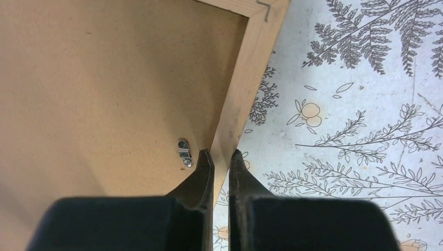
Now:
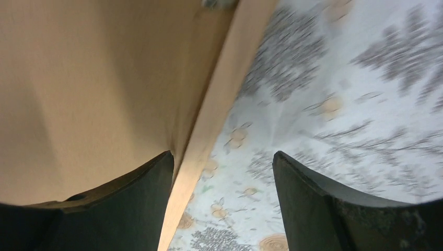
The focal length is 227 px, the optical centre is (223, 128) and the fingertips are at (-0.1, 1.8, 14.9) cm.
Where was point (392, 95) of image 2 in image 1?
[369, 78]
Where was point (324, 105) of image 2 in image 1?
[304, 113]
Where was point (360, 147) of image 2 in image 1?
[371, 141]
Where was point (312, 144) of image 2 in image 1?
[317, 152]
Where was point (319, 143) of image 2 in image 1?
[324, 148]
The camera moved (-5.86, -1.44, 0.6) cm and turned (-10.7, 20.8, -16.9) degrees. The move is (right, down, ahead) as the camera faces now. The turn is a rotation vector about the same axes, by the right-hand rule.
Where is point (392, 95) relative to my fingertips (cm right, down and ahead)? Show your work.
In image 1: (369, 78)
Lens distortion: small
Corrected for the turn = (369, 78) rotated by (10.7, -20.8, 16.9) degrees = (288, 72)
Shift in x = 288 − 392 = -104 px
Pixels from centre = 288 − 223 = 65 px
Depth = (focal length × move right − pixels from centre × move ahead) / shift = (227 × (-5.86) − 65 × 0.6) / (-104) = (-1330.22 − 39) / (-104) = -1369.22 / (-104) = 13.2 cm
Right of the camera ≈ 10.0 cm
Down from the camera ≈ -1.9 cm
Offset = (right, down, depth) − fingertips = (10.0, -1.9, 13.2) − (-0.1, 1.8, 14.9) = (10.1, -3.7, -1.7) cm
If I closed now, would that point be between the fingertips? no
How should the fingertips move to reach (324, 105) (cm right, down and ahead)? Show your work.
In image 1: (304, 113)
Lens distortion: small
Corrected for the turn = (304, 113) rotated by (10.7, -20.8, 16.9) degrees = (227, 84)
Shift in x = 227 − 324 = -97 px
Pixels from centre = 227 − 223 = 4 px
Depth = (focal length × move right − pixels from centre × move ahead) / shift = (227 × (-5.86) − 4 × 0.6) / (-97) = (-1330.22 − 2.4) / (-97) = -1332.62 / (-97) = 13.7 cm
Right of the camera = (x − centre x) × depth / focal length = (324 − 223) × 13.7 / 227 = 6.1 cm
Down from the camera = (y − centre y) × depth / focal length = (105 − 128) × 13.7 / 227 = -1.4 cm
Offset = (right, down, depth) − fingertips = (6.1, -1.4, 13.7) − (-0.1, 1.8, 14.9) = (6.2, -3.2, -1.2) cm
If I closed now, would that point be between the fingertips? no
